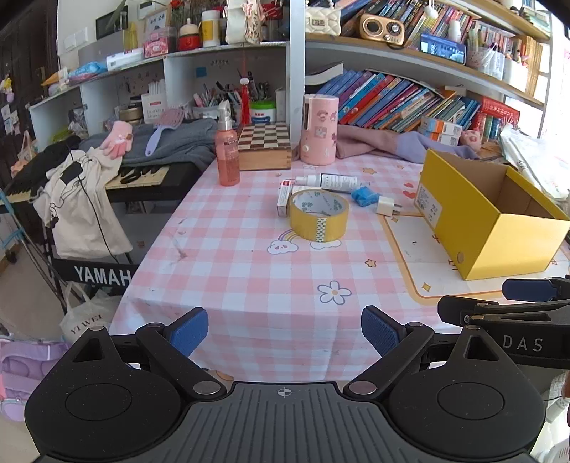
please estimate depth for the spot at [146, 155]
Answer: Along the camera's viewing axis, the spot at [146, 155] is 57.6 cm out.
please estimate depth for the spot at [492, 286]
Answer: Along the camera's viewing axis, the spot at [492, 286] is 31.0 cm out.
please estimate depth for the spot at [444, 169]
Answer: Along the camera's viewing axis, the spot at [444, 169] is 36.6 cm out.
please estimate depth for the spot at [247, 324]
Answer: Along the camera's viewing axis, the spot at [247, 324] is 30.2 cm out.
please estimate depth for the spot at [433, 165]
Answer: Along the camera's viewing axis, the spot at [433, 165] is 39.7 cm out.
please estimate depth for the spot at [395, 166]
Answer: Along the camera's viewing axis, the spot at [395, 166] is 62.9 cm out.
